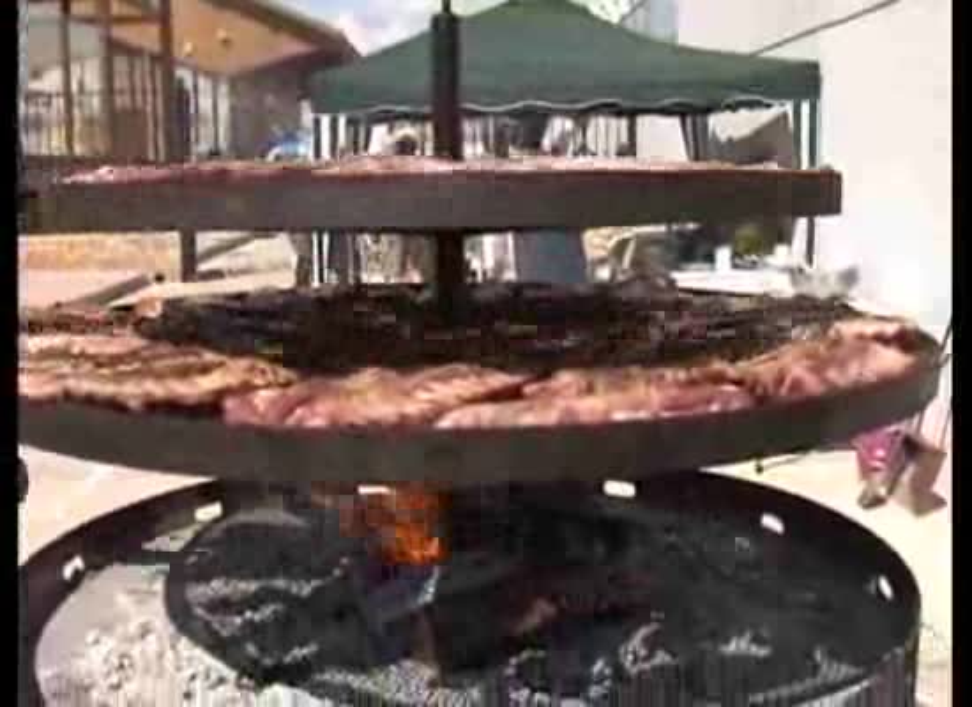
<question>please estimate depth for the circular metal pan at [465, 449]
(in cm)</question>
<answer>226.9 centimetres.</answer>
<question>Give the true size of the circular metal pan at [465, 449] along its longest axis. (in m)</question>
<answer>1.140 metres.</answer>
